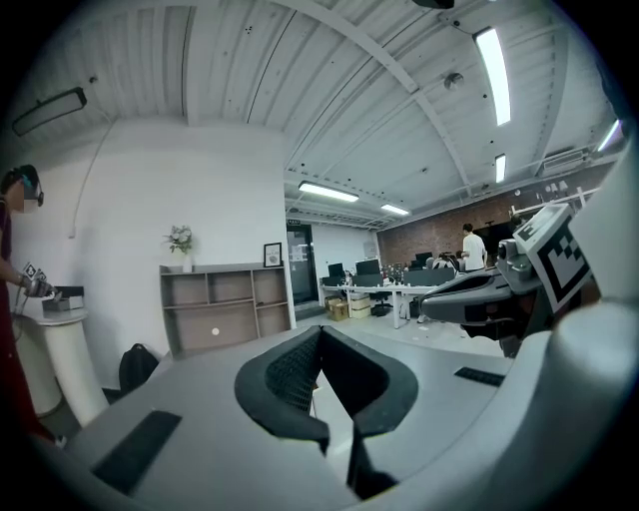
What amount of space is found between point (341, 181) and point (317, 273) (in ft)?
8.634

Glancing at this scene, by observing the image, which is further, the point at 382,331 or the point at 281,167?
the point at 382,331

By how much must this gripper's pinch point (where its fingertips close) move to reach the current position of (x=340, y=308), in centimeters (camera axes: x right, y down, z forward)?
(52.4, 125.2, 327.0)

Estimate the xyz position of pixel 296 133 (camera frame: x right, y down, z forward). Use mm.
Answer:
(-292, -1591, 1678)

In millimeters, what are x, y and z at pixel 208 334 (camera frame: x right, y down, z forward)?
(-813, 606, 890)

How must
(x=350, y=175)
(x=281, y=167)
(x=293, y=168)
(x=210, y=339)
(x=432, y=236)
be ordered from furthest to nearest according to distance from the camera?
(x=432, y=236), (x=350, y=175), (x=293, y=168), (x=281, y=167), (x=210, y=339)

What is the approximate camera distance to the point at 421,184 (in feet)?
9.836

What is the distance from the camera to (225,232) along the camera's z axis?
1.075 meters

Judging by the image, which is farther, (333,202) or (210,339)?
(333,202)

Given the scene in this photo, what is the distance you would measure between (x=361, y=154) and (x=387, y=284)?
233.7 cm

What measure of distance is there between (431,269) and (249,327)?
245.3 cm

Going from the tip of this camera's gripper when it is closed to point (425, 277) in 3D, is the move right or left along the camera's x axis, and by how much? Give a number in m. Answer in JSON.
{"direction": "right", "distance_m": 1.655}

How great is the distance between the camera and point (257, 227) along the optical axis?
122.7cm

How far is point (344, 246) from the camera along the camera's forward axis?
16.717ft

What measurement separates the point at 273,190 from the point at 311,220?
9.562ft

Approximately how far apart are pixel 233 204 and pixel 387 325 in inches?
123.09

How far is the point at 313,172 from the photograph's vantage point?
2.517 metres

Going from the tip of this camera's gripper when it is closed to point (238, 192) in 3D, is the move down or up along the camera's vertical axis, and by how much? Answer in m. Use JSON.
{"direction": "up", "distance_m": 0.584}

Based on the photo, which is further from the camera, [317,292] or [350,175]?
[317,292]

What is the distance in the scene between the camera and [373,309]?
136.68 inches

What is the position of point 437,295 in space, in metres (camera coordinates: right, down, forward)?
(0.144, 0.052, 0.150)

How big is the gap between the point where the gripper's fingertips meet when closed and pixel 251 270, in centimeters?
105.0

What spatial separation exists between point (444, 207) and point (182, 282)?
6.177 meters

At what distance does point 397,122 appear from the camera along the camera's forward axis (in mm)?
1477

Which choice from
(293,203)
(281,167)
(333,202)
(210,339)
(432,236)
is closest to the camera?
(210,339)

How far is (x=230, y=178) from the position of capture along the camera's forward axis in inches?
44.82

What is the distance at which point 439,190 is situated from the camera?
322.5 cm
